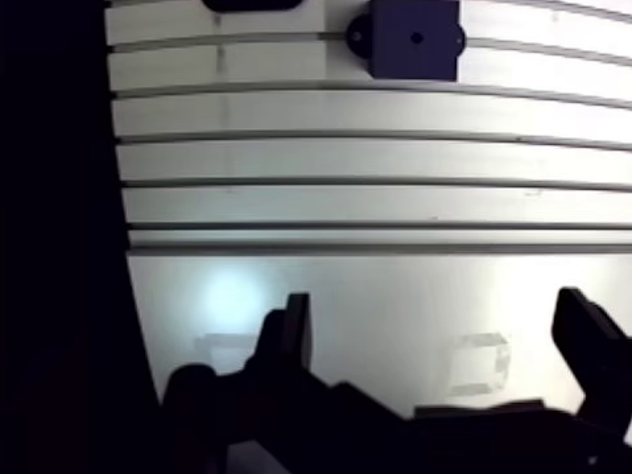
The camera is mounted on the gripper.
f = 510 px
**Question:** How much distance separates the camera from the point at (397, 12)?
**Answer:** 39.5 centimeters

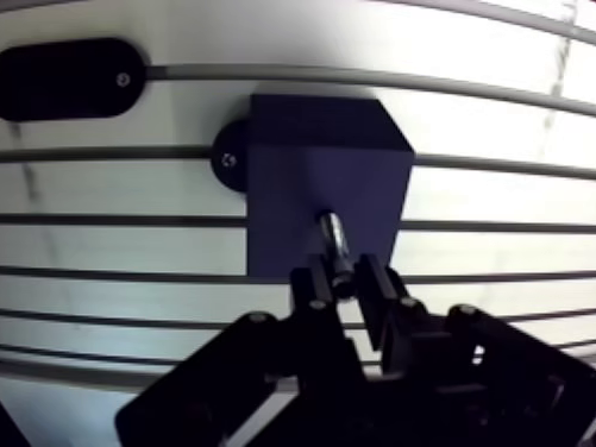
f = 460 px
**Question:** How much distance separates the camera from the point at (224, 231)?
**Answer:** 30.0 centimeters

